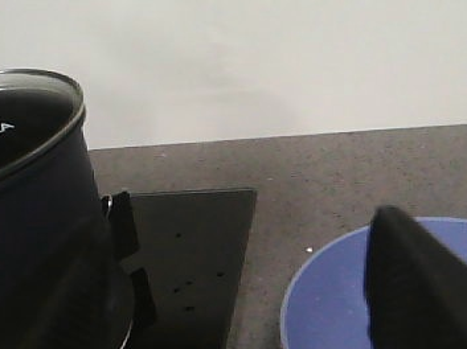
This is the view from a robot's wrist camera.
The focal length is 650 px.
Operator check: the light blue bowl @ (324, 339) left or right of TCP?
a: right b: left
a
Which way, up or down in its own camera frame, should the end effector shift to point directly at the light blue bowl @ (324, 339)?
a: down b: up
a
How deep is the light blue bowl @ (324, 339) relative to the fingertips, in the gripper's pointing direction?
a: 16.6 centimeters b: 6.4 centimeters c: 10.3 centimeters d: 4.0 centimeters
a
